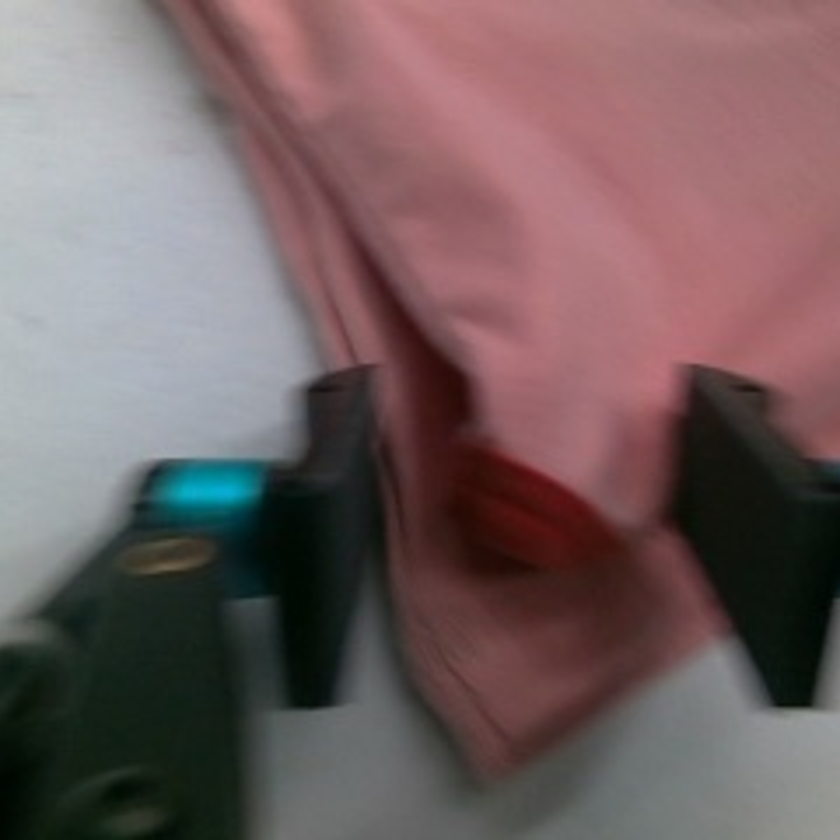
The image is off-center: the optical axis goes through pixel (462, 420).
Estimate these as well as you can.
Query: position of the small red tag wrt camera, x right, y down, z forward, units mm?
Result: 7, 11, 93
